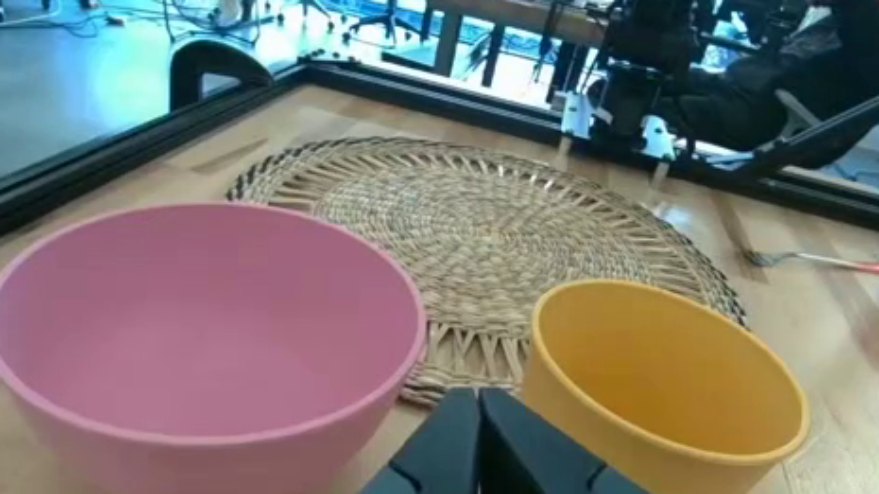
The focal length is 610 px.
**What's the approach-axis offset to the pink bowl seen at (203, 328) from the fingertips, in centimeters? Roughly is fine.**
About 17 cm.

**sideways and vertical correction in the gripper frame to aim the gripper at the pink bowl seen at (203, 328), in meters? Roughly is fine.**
Left by 0.11 m; down by 0.05 m.

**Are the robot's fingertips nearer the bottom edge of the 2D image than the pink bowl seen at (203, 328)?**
Yes.

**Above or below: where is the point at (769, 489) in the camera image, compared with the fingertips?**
Below.

